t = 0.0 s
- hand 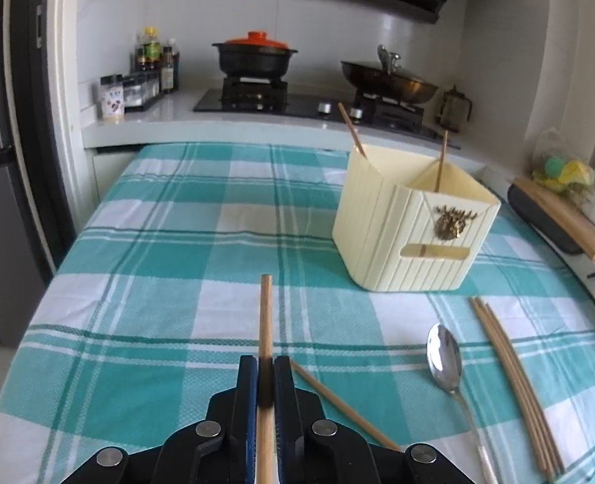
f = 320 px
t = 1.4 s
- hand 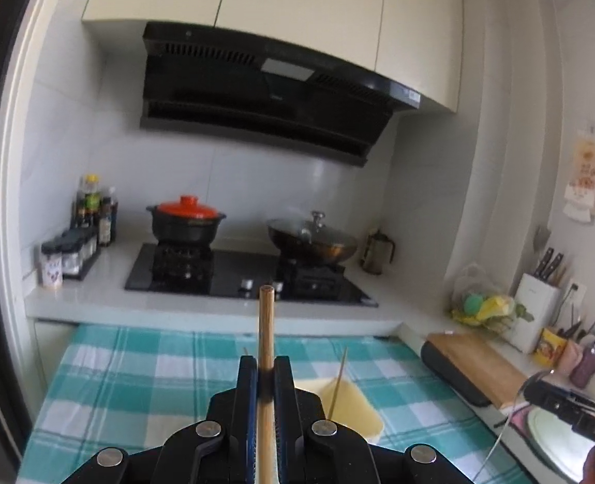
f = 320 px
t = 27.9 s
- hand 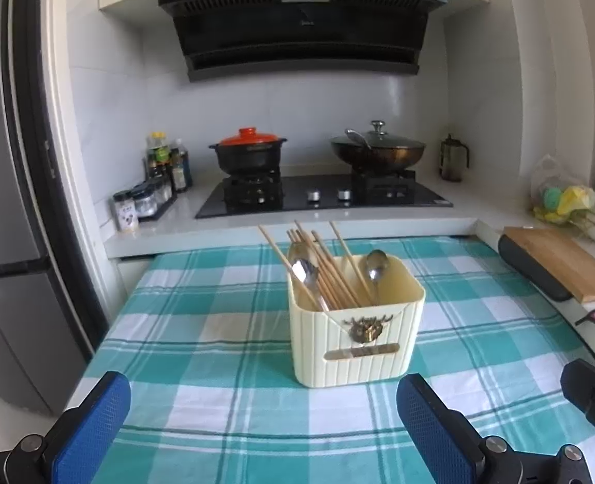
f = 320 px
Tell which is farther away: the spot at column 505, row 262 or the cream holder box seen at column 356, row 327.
The spot at column 505, row 262.
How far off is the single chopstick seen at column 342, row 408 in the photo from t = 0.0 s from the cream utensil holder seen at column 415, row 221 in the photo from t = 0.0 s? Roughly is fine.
Roughly 7 inches.
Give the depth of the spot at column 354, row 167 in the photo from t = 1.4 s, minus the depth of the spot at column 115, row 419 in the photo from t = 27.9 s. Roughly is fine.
50 inches.
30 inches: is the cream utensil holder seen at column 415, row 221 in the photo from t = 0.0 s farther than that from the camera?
No.
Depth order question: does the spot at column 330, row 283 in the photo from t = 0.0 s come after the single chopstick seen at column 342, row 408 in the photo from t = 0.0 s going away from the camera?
Yes.
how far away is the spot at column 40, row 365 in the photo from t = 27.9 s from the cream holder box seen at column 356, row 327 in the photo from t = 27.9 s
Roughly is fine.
Roughly 46 inches.
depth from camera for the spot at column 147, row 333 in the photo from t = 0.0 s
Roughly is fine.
Roughly 10 inches.
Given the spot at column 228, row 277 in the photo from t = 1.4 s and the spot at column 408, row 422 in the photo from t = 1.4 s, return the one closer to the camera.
The spot at column 408, row 422 in the photo from t = 1.4 s.
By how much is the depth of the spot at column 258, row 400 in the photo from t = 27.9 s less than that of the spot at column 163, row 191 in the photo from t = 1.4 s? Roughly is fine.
30 inches.
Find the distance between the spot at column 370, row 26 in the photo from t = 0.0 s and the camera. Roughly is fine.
Roughly 40 inches.
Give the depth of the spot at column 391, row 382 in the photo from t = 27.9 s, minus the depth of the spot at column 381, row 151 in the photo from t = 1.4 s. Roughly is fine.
-39 inches.
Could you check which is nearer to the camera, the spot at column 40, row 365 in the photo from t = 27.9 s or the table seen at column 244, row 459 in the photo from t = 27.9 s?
The table seen at column 244, row 459 in the photo from t = 27.9 s.
